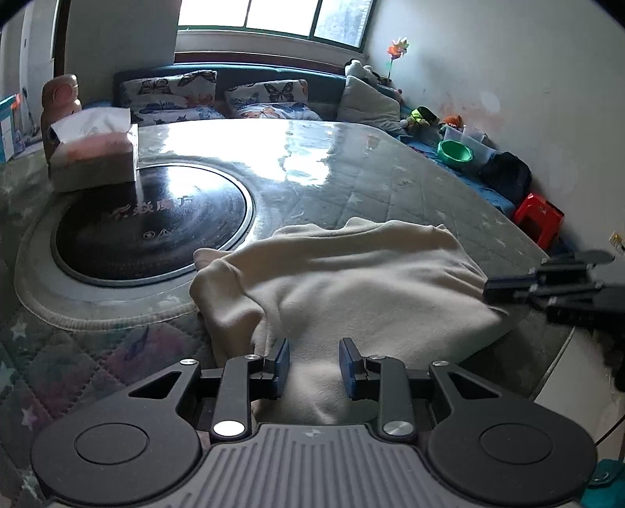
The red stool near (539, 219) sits 1.439 m from the camera.
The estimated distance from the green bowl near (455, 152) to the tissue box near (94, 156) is 2.129 m.
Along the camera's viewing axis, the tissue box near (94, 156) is 0.254 m out.
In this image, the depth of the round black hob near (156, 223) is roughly 0.262 m.
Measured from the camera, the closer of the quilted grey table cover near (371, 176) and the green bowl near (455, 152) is the quilted grey table cover.
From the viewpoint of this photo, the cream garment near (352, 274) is 0.212 m away.
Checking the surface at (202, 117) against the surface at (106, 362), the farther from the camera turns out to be the surface at (202, 117).
